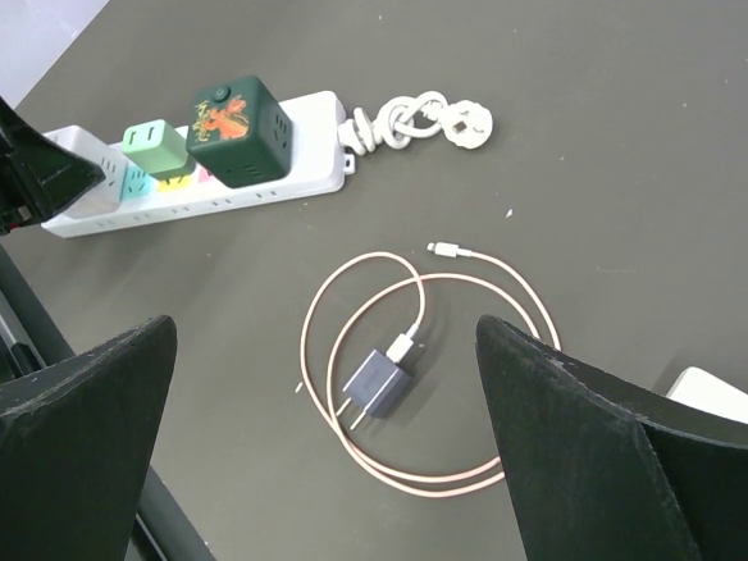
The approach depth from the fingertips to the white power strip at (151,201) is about 231mm.
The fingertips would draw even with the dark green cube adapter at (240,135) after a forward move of 194mm.
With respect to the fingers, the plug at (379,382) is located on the right.
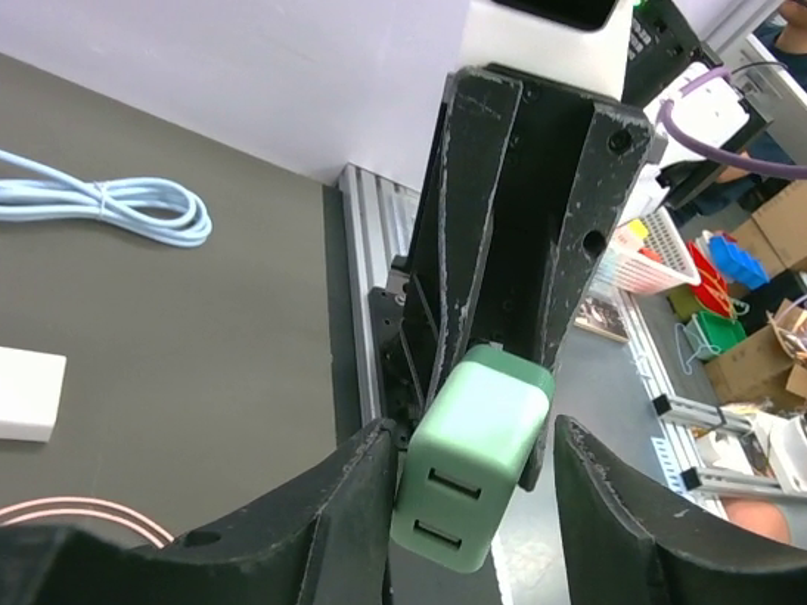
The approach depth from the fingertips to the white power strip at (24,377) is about 140mm.
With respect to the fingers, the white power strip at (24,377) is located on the left.
